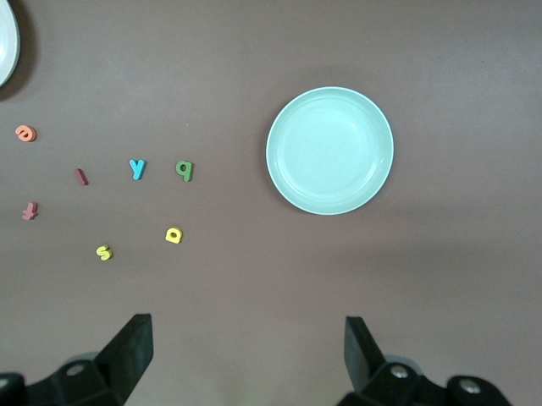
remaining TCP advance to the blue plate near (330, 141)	37.9 cm.
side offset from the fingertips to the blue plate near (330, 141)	10.7 cm right.
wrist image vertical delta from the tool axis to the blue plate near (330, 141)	11.8 cm up.
